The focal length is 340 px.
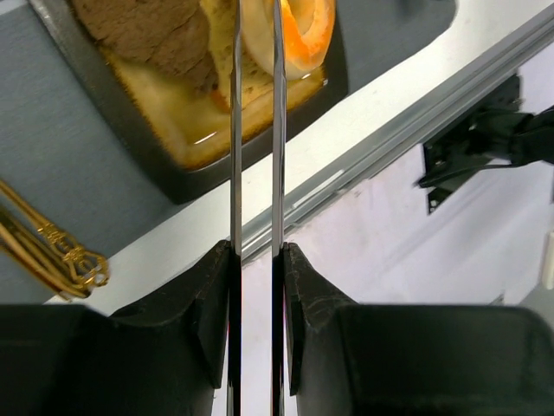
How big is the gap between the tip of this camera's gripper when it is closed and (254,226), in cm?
19.7

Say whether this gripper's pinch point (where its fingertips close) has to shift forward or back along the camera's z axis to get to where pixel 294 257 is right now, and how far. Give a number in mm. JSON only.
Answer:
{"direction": "back", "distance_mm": 29}

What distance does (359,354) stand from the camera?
0.113ft

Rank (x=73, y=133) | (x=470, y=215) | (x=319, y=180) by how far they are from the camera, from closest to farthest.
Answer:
(x=73, y=133)
(x=319, y=180)
(x=470, y=215)

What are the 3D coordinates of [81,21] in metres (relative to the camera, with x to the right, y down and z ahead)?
(-0.112, -0.113, 0.199)

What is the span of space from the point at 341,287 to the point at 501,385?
1.413 ft

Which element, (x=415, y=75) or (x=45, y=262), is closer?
(x=45, y=262)

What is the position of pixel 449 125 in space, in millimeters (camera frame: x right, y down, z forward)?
(234, -112, 440)

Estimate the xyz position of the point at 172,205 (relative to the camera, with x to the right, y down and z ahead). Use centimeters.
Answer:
(-8.2, -0.5, 28.4)

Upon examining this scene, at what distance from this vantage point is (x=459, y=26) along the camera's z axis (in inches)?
15.43

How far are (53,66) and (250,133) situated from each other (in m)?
0.143

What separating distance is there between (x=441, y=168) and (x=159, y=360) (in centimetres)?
47.8

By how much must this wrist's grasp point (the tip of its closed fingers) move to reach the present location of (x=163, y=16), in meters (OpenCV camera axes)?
(-0.055, -0.125, 0.038)

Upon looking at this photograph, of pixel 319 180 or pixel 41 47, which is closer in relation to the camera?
pixel 41 47

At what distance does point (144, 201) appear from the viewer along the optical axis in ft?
0.893

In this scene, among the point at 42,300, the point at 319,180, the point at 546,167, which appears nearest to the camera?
the point at 42,300

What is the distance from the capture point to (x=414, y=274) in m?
0.531

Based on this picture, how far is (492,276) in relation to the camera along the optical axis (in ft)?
2.277

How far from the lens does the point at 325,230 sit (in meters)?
0.391

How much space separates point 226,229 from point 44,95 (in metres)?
0.178

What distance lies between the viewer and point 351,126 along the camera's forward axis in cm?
36.4

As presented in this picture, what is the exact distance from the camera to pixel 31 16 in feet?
0.653

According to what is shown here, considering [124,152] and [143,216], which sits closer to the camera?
[124,152]

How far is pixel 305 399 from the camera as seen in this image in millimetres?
72

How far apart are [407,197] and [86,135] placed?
37.8cm

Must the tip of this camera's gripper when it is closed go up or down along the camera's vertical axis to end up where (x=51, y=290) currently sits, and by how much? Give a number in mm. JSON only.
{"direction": "down", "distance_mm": 44}

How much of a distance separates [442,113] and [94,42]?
0.401 m
